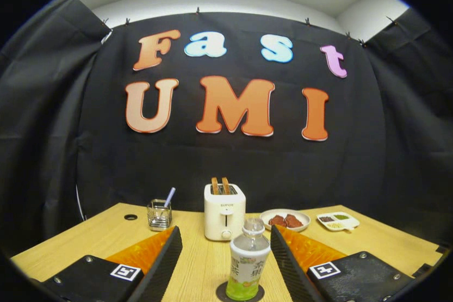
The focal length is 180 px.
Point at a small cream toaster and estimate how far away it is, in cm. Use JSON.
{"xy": [225, 206], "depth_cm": 48.6}
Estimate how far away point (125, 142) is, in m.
0.812
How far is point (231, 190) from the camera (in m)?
0.574
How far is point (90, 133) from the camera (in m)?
0.778
